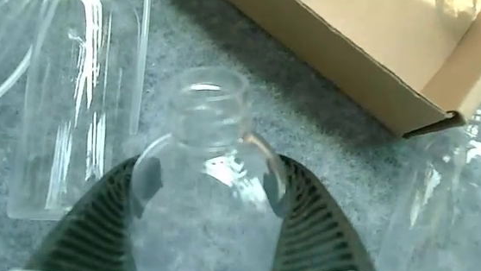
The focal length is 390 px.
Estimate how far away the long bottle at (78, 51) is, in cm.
18.0
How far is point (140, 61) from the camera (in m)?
0.184
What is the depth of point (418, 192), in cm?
17.8
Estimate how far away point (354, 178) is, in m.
0.177
